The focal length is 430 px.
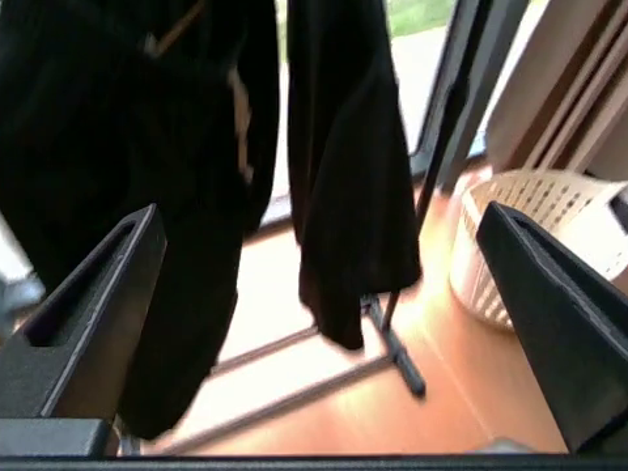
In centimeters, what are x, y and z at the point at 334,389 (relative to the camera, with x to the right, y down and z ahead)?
(5.4, 42.2, 116.2)

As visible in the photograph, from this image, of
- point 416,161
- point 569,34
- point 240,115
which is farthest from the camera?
point 416,161

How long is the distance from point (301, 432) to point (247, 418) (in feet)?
0.477

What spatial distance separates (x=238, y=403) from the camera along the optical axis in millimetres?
1128

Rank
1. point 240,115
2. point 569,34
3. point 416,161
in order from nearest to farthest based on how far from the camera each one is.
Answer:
point 240,115
point 569,34
point 416,161

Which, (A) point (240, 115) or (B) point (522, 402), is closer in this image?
(A) point (240, 115)

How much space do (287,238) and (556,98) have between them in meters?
0.885

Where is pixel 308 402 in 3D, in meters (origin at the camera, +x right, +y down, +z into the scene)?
(-0.017, 0.450, 1.138)

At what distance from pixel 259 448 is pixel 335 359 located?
31.0cm

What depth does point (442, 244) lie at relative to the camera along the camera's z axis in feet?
4.818

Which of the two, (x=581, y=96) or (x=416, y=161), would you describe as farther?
(x=416, y=161)

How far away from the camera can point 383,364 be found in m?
1.213

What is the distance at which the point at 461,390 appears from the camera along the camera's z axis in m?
1.171

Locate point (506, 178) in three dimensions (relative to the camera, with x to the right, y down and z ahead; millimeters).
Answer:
(537, -159, 1204)

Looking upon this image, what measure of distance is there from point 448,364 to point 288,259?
1.900 ft

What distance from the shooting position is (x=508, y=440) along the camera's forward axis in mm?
1085

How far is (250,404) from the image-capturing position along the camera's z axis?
112.5 centimetres

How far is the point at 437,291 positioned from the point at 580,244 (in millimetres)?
412

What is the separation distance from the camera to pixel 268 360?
1204mm

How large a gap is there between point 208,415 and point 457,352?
0.717m

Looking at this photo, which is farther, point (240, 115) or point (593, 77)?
point (593, 77)

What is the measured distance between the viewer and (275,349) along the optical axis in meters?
1.217

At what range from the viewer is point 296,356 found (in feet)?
3.981
